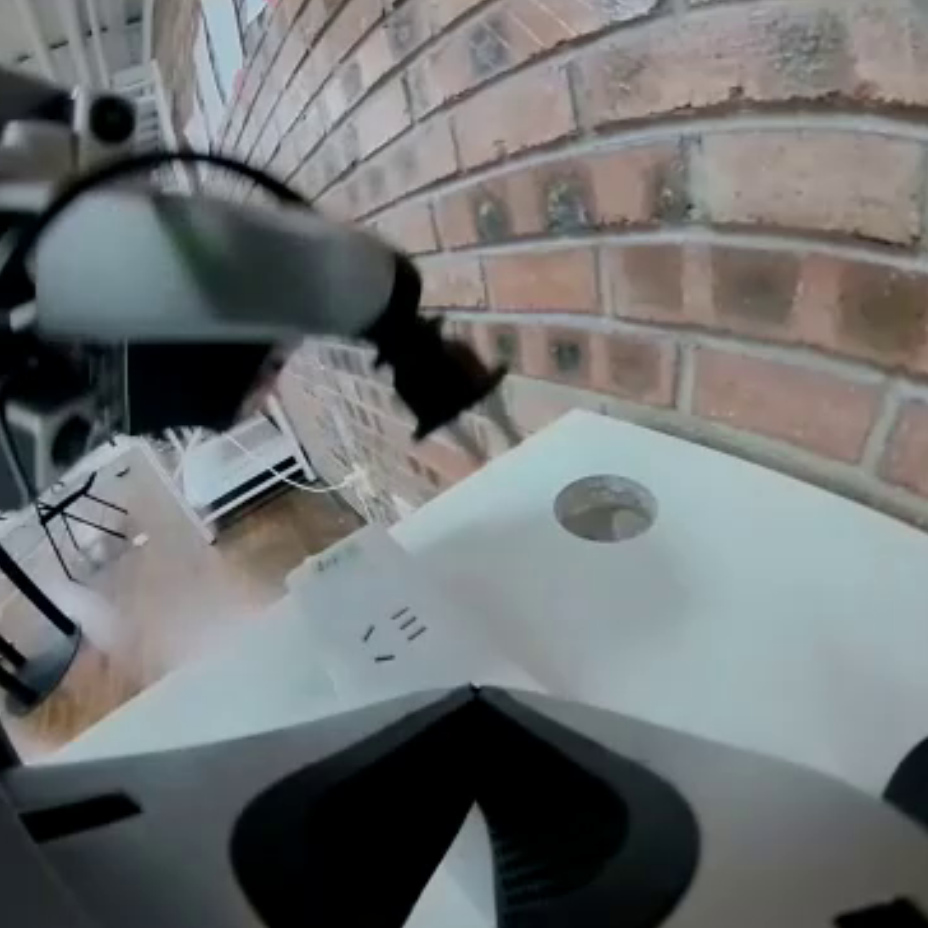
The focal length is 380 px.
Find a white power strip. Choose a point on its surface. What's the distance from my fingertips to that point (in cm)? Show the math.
Where the fingertips would meet: pixel (459, 672), depth ≈ 10.7 cm
White power strip: pixel (388, 636), depth ≈ 13.4 cm
Forward = object depth − fingertip depth = 13.4 − 10.7 = 2.7 cm
Right of the fingertips ≈ -2.8 cm
Down from the fingertips ≈ 0.0 cm
Straight-line distance = √(forward² + right² + down²) = √(2.7² + (-2.8)² + 0.0²) = 3.9 cm
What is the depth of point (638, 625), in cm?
14.9
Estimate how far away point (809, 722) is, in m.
0.099
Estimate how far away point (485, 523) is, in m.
0.219
